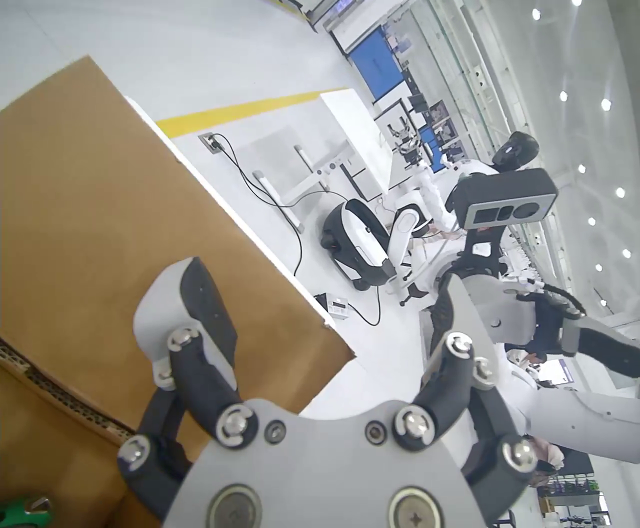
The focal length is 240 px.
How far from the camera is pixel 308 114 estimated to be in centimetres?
253.5

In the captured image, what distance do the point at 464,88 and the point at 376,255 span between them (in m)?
5.705

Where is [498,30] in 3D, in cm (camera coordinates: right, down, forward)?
(330.8, -451.4, 410.4)

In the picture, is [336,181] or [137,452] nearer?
[137,452]

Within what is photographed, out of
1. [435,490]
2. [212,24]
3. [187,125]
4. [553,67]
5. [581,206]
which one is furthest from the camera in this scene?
[581,206]

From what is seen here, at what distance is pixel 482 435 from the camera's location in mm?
69

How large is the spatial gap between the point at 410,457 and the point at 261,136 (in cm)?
203.0

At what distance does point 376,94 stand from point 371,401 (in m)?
6.255

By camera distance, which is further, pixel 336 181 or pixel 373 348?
pixel 336 181

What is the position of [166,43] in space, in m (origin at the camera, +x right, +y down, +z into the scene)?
(-0.961, -1.318, 1.314)

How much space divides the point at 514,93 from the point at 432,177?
5661mm

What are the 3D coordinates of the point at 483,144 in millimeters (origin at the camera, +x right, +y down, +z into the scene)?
(3689, -2837, 5485)

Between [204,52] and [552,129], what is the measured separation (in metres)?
6.574

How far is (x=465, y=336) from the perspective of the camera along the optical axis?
0.083 metres

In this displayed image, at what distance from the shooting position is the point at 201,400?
0.063m

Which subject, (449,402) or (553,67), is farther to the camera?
(553,67)

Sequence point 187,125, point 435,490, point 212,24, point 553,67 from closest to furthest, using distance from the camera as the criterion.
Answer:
1. point 435,490
2. point 187,125
3. point 212,24
4. point 553,67

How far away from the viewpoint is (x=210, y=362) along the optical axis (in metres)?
0.073

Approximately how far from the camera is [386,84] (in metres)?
5.282

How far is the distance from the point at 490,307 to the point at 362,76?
22.304 ft

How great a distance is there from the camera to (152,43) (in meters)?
1.229

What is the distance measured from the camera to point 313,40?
144.37 inches

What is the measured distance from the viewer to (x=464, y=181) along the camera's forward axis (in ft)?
0.628
